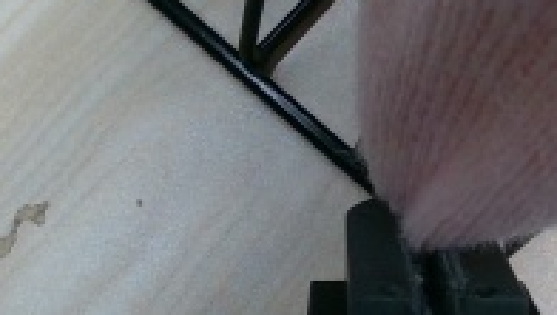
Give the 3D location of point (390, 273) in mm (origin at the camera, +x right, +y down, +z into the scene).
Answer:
(15, 16, 81)

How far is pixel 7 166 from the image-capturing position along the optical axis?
14.0 cm

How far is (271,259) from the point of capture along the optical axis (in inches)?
4.99

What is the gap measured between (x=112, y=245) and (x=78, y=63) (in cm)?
4.1

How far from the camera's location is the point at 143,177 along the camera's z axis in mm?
135

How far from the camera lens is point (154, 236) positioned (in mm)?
132

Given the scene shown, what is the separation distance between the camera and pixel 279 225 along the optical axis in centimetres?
12.8

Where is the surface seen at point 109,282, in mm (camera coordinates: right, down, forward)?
(-35, 26, 131)

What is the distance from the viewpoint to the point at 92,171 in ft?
0.449

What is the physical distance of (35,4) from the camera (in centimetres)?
14.8

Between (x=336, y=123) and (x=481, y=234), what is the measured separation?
5.4cm

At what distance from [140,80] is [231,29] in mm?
23

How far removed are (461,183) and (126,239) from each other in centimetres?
7.7

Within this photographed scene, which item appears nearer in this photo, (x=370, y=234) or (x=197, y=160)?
(x=370, y=234)

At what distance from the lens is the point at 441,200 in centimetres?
8.5

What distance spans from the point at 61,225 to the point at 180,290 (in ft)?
0.097

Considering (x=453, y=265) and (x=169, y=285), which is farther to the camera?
(x=169, y=285)

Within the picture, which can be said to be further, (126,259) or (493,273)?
(126,259)

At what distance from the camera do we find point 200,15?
0.141m

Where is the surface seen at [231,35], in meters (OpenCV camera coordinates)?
(-0.010, -0.026, 0.139)
